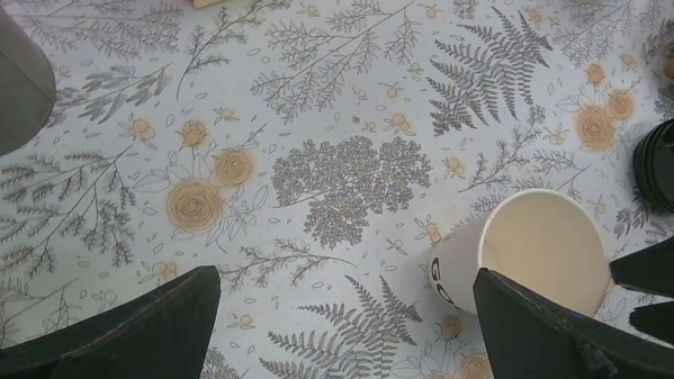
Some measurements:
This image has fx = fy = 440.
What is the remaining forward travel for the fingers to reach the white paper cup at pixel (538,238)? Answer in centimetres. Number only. 11.1
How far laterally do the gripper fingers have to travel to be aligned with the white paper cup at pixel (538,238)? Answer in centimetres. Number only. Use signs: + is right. +13.3
